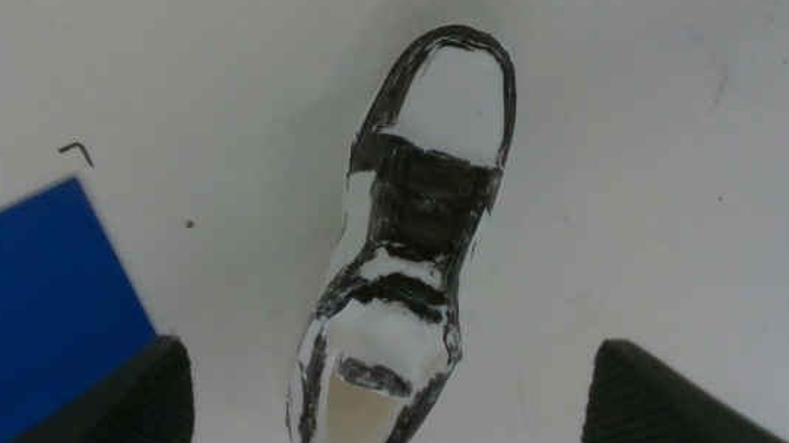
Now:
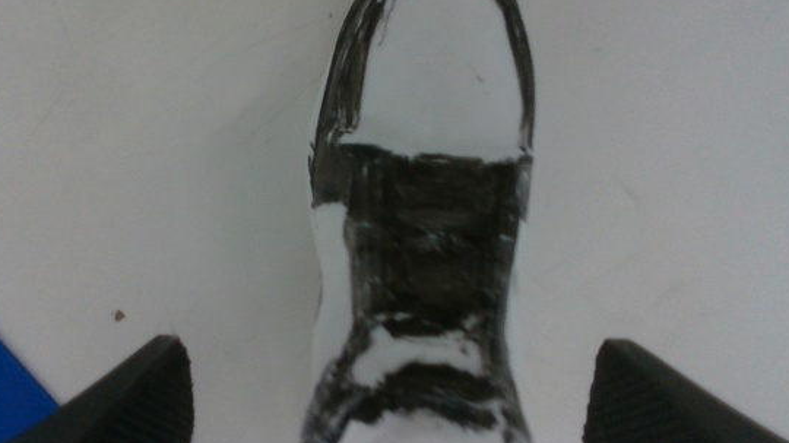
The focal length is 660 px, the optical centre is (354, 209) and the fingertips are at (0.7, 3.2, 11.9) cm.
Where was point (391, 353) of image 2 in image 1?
[386, 264]
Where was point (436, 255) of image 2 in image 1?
[427, 214]
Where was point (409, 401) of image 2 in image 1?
[391, 294]
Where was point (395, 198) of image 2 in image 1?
[409, 173]
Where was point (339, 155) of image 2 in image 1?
[378, 140]
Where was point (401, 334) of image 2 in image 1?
[394, 255]
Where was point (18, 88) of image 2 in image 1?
[162, 51]
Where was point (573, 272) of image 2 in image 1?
[514, 267]
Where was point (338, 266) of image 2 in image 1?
[362, 209]
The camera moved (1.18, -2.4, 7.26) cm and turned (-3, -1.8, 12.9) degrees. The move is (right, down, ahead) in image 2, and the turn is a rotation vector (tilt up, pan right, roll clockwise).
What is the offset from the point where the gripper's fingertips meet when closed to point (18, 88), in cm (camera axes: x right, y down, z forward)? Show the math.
Same point in image 1: (162, 51)
Lens distortion: small
With the camera's turn undone = (162, 51) rotated by (3, 1.8, -12.9) degrees = (148, 61)
Disparity in x = 148 - 18 = 130 px
Pixels from centre = 148 - 354 = -206 px
Depth = (focal length · move right - pixels from centre · move ahead) / disparity = (660 · 1.18 - (-206) · 7.26) / 130 = (778.8 - (-1495.56)) / 130 = 2274.36 / 130 = 17.5 cm
Right of the camera = (x - centre x) · depth / focal length = (18 - 354) · 17.5 / 660 = -8.9 cm
Down from the camera = (y - centre y) · depth / focal length = (88 - 209) · 17.5 / 660 = -3.2 cm
From the fingertips = (right, down, depth) - fingertips = (-8.9, -3.2, 17.5) - (0.7, 3.2, 11.9) = (-9.6, -6.4, 5.6) cm
Between the fingers? no
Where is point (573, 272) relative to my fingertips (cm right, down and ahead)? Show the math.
Same point in image 1: (514, 267)
Lens distortion: small
With the camera's turn undone = (514, 267) rotated by (3, 1.8, -12.9) degrees = (541, 193)
Disparity in y = 193 - 272 = -79 px
Pixels from centre = 193 - 209 = -16 px
Depth = (focal length · move down - pixels from centre · move ahead) / disparity = (660 · (-2.4) - (-16) · 7.26) / (-79) = (-1584 - (-116.16)) / (-79) = -1467.84 / (-79) = 18.6 cm
Right of the camera = (x - centre x) · depth / focal length = (573 - 354) · 18.6 / 660 = 6.2 cm
Down from the camera = (y - centre y) · depth / focal length = (272 - 209) · 18.6 / 660 = 1.8 cm
From the fingertips = (right, down, depth) - fingertips = (6.2, 1.8, 18.6) - (0.7, 3.2, 11.9) = (5.5, -1.4, 6.7) cm
Between the fingers? no
